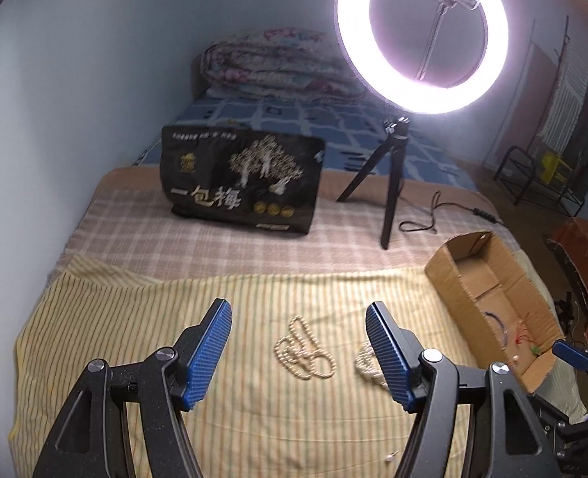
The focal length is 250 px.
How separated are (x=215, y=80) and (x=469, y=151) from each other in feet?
6.33

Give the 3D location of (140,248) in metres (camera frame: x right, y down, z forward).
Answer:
(-0.224, 0.013, 0.320)

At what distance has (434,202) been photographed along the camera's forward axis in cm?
50.2

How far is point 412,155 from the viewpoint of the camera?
2.330 feet

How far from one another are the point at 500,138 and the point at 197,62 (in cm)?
224.9

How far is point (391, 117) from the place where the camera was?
30.7 centimetres

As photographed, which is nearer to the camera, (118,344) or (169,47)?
(118,344)

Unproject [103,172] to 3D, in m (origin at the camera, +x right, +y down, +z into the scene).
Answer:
(-0.396, -0.138, 0.401)

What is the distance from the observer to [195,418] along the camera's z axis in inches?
7.36

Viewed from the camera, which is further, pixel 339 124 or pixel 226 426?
pixel 339 124

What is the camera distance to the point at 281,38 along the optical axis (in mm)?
736

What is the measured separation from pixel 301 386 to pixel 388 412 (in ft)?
0.33

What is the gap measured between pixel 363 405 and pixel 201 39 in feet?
4.18

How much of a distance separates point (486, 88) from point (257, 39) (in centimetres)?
84.2

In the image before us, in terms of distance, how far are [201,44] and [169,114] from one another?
17.48 inches

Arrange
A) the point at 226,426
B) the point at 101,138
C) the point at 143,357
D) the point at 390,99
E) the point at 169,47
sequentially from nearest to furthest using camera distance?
the point at 226,426 < the point at 143,357 < the point at 390,99 < the point at 101,138 < the point at 169,47

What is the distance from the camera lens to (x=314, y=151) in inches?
12.25

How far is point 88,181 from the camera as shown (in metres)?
0.36

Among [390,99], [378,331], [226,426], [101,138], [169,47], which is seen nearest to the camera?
[378,331]

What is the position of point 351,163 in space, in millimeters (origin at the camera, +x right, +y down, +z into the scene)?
(141, -187, 598)

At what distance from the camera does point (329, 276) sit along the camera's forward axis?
0.33m

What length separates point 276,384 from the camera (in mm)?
228

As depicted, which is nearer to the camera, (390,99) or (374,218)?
(390,99)
